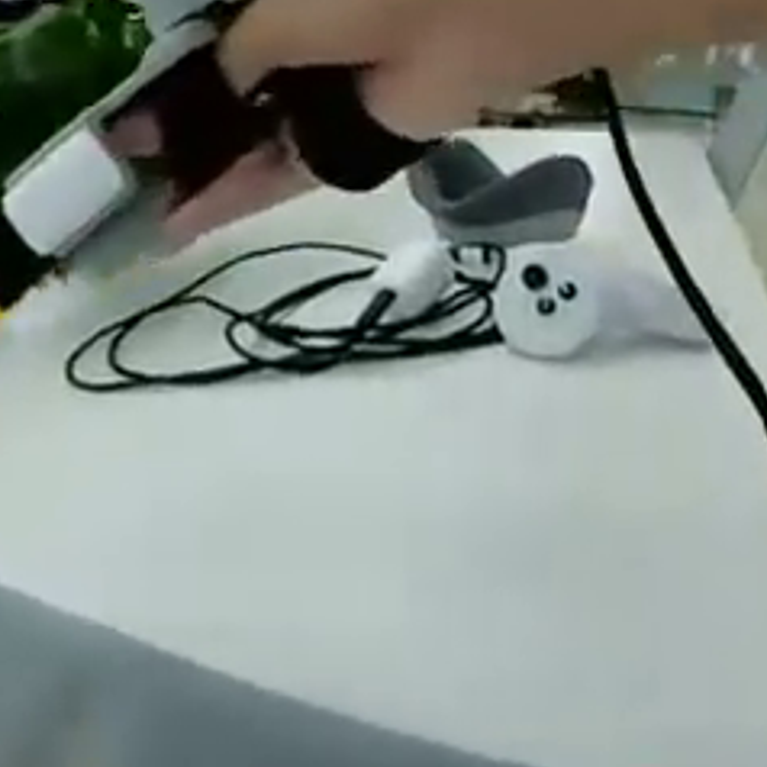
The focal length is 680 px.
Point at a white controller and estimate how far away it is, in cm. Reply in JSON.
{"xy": [565, 304], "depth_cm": 37.6}
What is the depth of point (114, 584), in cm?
23.7
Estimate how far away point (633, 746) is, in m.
0.181
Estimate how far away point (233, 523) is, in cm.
26.9
